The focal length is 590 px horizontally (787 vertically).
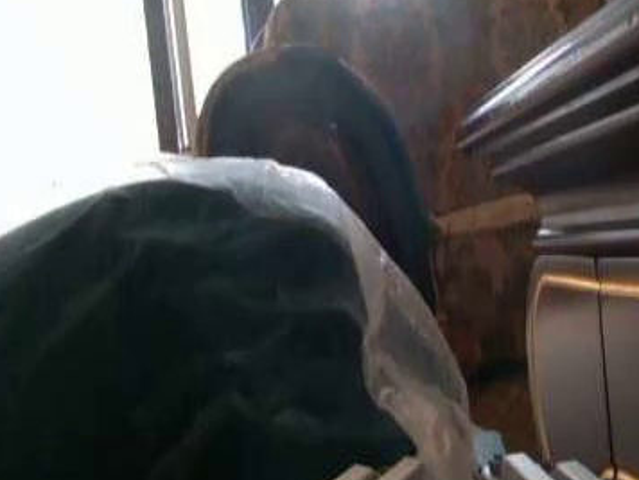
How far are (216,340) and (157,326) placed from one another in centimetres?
2.2

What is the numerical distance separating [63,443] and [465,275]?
684 millimetres

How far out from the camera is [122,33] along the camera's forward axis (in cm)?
350.5

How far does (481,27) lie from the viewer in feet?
4.804

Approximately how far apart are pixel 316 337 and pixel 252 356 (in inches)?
0.97

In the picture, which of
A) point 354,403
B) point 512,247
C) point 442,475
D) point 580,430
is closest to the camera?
point 442,475

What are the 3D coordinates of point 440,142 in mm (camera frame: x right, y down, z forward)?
(295, -176, 1401)

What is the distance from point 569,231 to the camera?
0.406 m

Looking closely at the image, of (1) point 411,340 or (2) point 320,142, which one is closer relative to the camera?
(1) point 411,340

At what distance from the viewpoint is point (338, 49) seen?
55.96 inches

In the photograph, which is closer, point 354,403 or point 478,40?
point 354,403

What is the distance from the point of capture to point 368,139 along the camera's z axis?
86.6 cm

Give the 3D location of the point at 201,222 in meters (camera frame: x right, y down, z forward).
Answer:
(-0.045, -0.005, 0.239)

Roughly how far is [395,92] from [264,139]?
63.7 centimetres

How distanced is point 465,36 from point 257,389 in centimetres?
136.5

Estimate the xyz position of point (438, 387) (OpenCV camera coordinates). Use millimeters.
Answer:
(45, 41, 214)

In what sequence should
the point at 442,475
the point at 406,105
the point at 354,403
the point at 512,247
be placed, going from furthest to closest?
the point at 406,105, the point at 512,247, the point at 354,403, the point at 442,475

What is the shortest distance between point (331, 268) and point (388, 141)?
0.658 m

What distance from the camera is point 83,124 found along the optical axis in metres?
3.479

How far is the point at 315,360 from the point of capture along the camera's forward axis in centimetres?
22.1

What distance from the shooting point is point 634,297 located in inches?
13.21

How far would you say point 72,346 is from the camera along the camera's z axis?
0.224 metres

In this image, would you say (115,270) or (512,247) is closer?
(115,270)
